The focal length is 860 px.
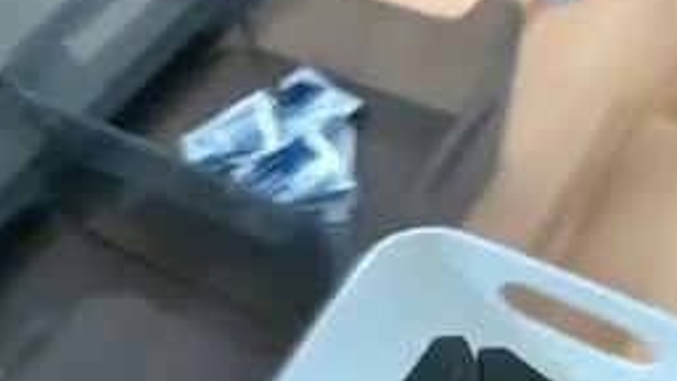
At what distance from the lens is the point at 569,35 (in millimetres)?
459

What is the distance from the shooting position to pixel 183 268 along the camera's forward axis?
39.2 cm

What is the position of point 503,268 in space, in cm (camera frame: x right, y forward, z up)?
(5.6, 28.3, -2.6)

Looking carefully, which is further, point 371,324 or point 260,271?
point 260,271

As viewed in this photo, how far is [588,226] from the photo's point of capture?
1.244 feet

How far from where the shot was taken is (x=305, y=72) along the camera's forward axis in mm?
461

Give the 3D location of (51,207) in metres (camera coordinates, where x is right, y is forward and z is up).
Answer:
(-0.134, 0.415, -0.009)

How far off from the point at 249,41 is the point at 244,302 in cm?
17.0

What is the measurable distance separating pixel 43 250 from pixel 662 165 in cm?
29.5

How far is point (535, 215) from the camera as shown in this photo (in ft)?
1.270

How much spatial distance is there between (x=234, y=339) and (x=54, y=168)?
0.115m

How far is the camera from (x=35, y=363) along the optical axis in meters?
0.378

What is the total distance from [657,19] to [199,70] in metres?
0.250

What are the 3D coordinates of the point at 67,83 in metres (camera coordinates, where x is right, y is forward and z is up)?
(-0.123, 0.406, 0.049)

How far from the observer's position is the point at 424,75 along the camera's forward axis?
0.421 metres

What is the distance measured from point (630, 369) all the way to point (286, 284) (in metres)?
0.142

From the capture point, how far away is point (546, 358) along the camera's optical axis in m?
0.302

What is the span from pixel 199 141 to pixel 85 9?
0.080 metres

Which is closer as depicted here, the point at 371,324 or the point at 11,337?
the point at 371,324

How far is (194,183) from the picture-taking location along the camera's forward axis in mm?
330
